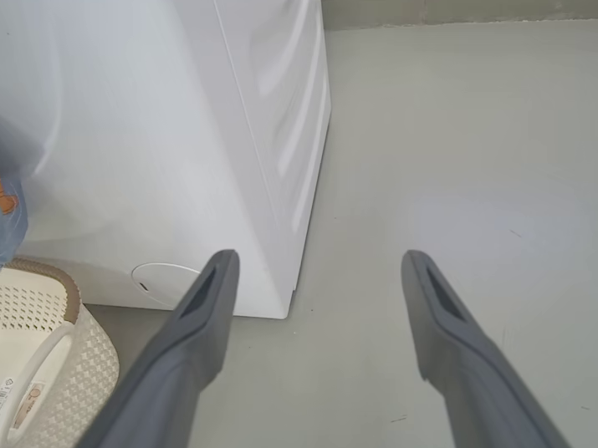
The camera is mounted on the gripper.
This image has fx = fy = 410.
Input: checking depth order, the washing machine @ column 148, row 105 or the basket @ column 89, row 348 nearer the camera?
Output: The washing machine.
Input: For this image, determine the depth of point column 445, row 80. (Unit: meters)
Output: Maybe 0.712 m.
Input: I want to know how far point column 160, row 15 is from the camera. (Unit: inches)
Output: Looks like 8.0 in.
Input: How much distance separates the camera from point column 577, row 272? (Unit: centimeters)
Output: Point column 577, row 272 sits about 44.4 cm away.
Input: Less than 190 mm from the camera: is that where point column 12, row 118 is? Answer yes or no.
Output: no
